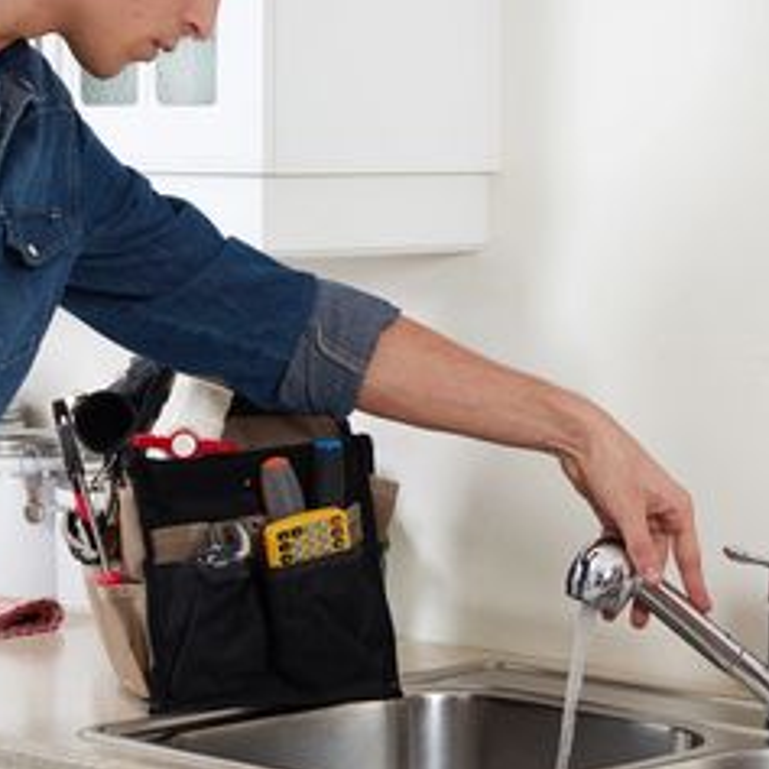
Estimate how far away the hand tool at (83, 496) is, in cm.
293.0
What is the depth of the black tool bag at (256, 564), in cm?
276.2
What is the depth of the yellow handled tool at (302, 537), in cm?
277.7
